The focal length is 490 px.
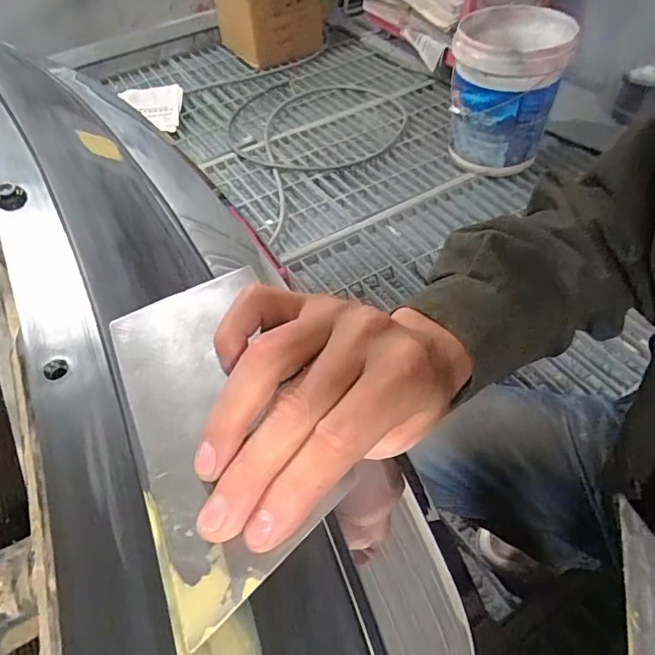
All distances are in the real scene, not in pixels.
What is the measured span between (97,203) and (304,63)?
6.393ft

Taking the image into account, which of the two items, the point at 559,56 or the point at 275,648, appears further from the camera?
the point at 559,56

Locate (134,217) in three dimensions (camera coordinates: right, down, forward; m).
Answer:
(-0.137, -0.078, 0.348)

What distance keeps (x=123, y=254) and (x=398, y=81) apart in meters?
1.85

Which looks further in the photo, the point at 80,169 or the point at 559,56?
the point at 559,56

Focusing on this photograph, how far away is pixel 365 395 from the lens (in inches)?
7.22

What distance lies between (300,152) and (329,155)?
9.7 centimetres

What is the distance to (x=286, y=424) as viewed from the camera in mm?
178

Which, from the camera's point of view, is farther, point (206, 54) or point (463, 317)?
point (206, 54)

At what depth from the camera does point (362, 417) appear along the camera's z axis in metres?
0.18

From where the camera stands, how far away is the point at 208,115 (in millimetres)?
1817

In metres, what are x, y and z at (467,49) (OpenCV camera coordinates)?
(0.347, -0.689, 1.223)

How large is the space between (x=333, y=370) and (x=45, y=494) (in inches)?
5.09

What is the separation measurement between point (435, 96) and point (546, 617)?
1624 mm

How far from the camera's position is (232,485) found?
172 mm

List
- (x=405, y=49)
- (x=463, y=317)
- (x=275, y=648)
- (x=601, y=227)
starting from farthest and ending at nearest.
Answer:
(x=405, y=49) > (x=601, y=227) > (x=463, y=317) > (x=275, y=648)

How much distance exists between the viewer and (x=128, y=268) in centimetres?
29.6

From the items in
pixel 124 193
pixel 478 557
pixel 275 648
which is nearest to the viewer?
pixel 275 648

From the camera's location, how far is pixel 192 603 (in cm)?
16.4

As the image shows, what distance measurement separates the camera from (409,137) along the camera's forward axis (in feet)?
5.34

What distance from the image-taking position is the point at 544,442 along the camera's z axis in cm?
55.0

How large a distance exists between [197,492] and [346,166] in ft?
4.76

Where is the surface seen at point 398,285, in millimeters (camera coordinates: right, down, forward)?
(179, -107, 1252)
